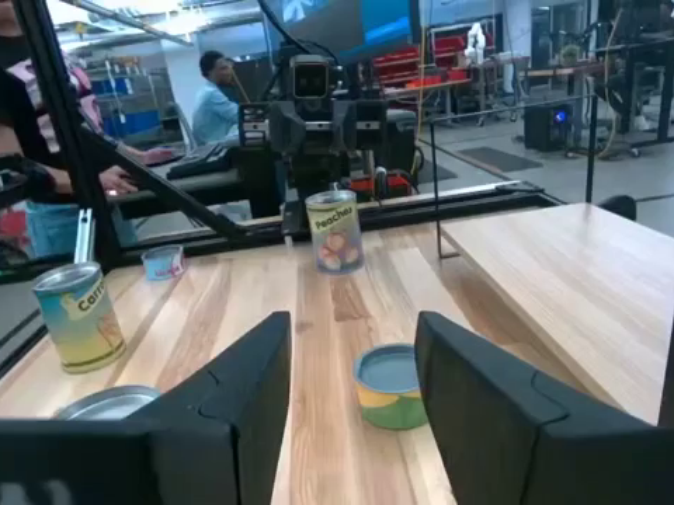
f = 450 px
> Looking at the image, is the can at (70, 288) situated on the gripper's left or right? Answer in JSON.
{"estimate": "left"}
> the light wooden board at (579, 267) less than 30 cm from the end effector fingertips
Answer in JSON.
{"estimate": false}
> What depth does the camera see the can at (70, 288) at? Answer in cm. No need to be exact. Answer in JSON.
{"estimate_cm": 45}
